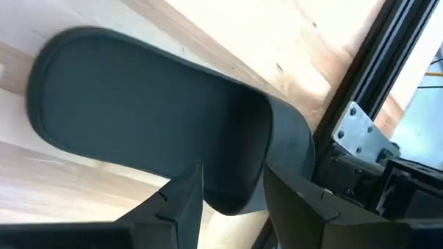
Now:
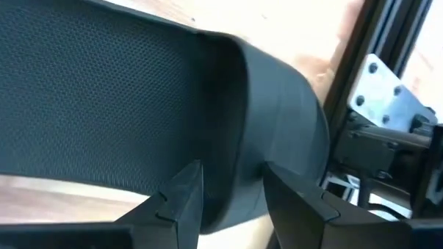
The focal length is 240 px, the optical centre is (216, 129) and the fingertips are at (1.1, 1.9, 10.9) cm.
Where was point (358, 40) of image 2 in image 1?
[345, 90]
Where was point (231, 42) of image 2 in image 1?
[260, 94]
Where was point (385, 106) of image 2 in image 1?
[359, 140]
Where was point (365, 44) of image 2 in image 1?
[349, 93]
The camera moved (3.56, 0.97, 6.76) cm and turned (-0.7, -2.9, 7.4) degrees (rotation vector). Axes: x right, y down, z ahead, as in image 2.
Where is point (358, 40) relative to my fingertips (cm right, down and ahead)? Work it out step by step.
In image 1: (345, 90)
Lens distortion: small
Without the rotation = (345, 90) rotated by (0.7, 2.9, -7.4) degrees = (355, 68)
Shift in y = 68 − 40 = 28 px
Pixels from centre = 68 − 129 = -61 px
Depth = (focal length × move down − pixels from centre × move ahead) / shift = (240 × 0.97 − (-61) × 6.76) / 28 = (232.8 − (-412.36)) / 28 = 645.16 / 28 = 23.0 cm
Right of the camera ≈ 13.9 cm
Down from the camera ≈ -8.7 cm
From the fingertips = (right, down, depth) − fingertips = (13.9, -8.7, 23.0) − (1.1, 1.9, 10.9) = (12.8, -10.6, 12.1) cm
Would closing now pinch that exact spot? no
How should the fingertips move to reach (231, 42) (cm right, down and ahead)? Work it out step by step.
In image 1: (260, 94)
Lens distortion: small
Without the rotation = (260, 94) rotated by (0.7, 2.9, -7.4) degrees = (268, 84)
Shift in y = 84 − 42 = 42 px
Pixels from centre = 84 − 129 = -45 px
Depth = (focal length × move down − pixels from centre × move ahead) / shift = (240 × 0.97 − (-45) × 6.76) / 42 = (232.8 − (-304.2)) / 42 = 537 / 42 = 12.8 cm
Right of the camera = (x − centre x) × depth / focal length = (231 − 216) × 12.8 / 240 = 0.8 cm
Down from the camera = (y − centre y) × depth / focal length = (42 − 129) × 12.8 / 240 = -4.6 cm
From the fingertips = (right, down, depth) − fingertips = (0.8, -4.6, 12.8) − (1.1, 1.9, 10.9) = (-0.3, -6.5, 1.9) cm
Would closing now pinch that exact spot? no
